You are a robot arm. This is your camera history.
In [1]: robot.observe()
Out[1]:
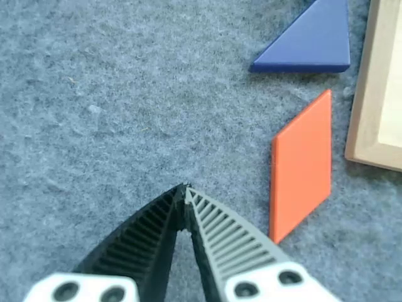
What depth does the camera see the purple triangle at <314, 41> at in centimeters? 13.1 cm
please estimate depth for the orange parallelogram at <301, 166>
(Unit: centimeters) 12.7 cm
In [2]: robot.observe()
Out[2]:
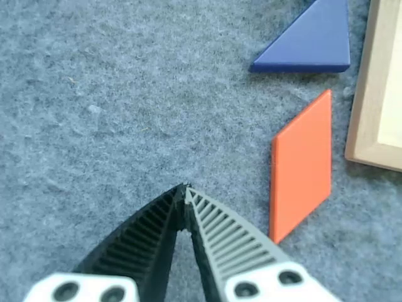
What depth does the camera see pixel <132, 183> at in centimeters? 13.4 cm
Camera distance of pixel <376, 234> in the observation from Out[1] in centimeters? 13.3 cm
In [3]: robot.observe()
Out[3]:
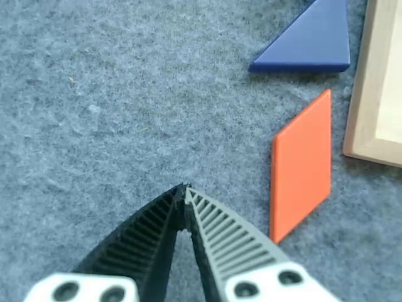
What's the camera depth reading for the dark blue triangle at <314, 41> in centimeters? 13.1 cm
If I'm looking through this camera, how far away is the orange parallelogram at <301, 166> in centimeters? 12.7 cm
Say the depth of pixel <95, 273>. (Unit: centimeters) 8.0 cm
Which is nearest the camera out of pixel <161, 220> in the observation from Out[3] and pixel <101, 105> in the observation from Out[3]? pixel <161, 220> in the observation from Out[3]
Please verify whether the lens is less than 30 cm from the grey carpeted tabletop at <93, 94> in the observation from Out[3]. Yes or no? yes
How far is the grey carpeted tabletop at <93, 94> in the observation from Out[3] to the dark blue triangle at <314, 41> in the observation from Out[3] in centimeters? 10.7 cm
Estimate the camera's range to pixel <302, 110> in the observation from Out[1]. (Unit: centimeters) 13.8 cm
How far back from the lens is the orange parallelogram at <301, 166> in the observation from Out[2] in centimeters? 12.7 cm
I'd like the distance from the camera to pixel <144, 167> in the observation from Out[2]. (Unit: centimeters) 13.5 cm
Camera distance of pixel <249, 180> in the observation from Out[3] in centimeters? 13.5 cm
